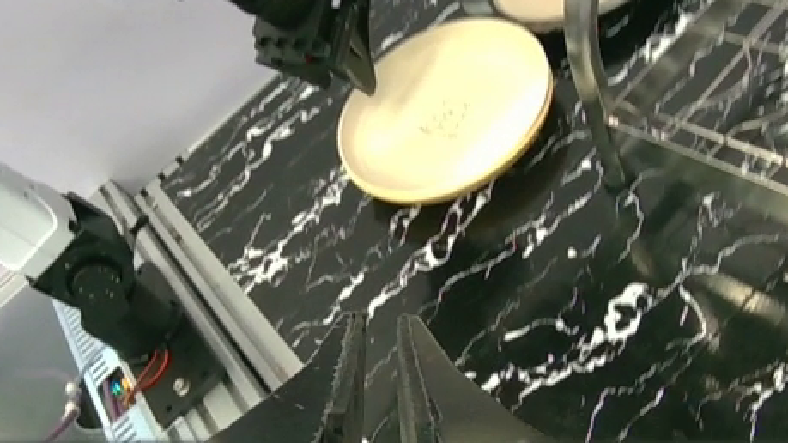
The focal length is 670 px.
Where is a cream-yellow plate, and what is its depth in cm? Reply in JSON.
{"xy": [459, 105], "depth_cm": 60.7}
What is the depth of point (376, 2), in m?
0.815
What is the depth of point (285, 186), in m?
0.678
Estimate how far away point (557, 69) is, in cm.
60.1
